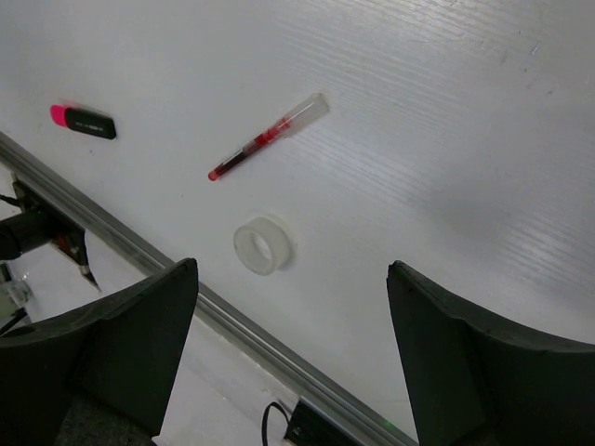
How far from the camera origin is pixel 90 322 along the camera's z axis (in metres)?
0.081

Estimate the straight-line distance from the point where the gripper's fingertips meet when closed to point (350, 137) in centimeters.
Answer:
13.3

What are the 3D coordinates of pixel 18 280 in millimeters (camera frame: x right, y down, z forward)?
(-715, 149, 897)

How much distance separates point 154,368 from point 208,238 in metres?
0.294

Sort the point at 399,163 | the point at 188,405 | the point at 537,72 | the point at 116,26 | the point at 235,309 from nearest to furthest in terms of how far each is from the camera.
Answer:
the point at 537,72, the point at 399,163, the point at 116,26, the point at 235,309, the point at 188,405

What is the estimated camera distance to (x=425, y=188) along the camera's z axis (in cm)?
23.7

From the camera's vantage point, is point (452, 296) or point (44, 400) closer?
point (44, 400)

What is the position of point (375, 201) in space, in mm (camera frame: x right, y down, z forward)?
(50, -14, 262)

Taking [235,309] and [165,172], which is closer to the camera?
[165,172]

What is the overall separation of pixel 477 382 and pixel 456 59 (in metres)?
0.180

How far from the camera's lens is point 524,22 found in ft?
0.574

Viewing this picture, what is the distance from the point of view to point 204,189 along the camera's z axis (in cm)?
36.2

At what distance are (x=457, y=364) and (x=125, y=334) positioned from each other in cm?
7.9

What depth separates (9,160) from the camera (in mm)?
624

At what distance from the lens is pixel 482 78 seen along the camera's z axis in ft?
0.636

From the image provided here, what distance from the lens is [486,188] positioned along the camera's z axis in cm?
21.6

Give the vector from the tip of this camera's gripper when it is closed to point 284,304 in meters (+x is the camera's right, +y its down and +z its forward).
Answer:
(-0.016, 0.066, 0.221)

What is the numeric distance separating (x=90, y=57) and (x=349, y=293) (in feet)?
1.167

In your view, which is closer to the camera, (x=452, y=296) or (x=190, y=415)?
(x=452, y=296)

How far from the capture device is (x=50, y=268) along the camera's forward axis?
74.5cm

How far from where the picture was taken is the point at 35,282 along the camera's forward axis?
858 mm

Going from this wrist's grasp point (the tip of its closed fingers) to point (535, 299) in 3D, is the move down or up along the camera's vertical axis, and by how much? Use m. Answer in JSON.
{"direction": "down", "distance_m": 0.031}

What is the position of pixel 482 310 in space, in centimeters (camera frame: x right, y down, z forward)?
(4.5, 2.3, 9.2)

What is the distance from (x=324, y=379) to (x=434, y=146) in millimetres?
276

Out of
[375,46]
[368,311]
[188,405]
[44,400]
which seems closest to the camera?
[44,400]

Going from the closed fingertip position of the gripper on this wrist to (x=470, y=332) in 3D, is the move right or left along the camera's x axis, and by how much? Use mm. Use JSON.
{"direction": "right", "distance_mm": 41}

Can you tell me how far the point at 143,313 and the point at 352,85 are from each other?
191 millimetres
